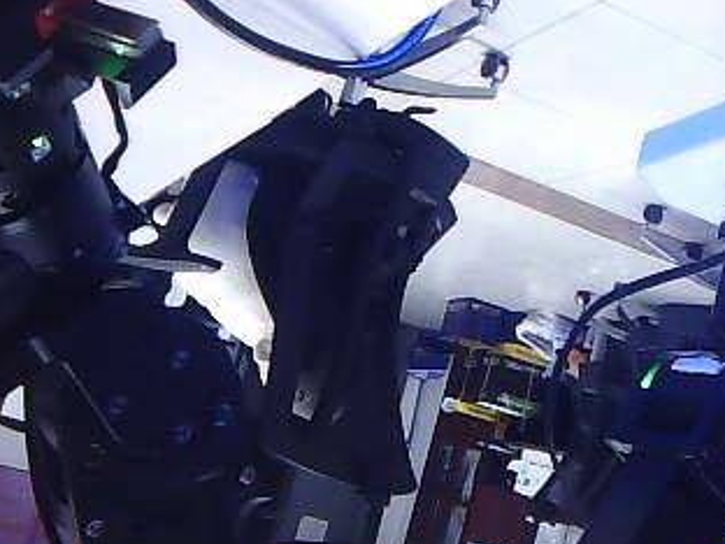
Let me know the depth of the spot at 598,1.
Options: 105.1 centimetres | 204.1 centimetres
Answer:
204.1 centimetres
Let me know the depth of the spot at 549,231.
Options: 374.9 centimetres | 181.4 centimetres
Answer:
374.9 centimetres
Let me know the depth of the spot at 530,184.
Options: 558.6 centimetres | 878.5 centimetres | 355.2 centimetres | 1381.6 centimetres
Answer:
355.2 centimetres
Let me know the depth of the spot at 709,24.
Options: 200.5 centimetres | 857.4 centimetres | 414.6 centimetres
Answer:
200.5 centimetres
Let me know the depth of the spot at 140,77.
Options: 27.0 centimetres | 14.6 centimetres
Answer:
27.0 centimetres
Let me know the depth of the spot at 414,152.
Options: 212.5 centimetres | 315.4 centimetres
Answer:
212.5 centimetres
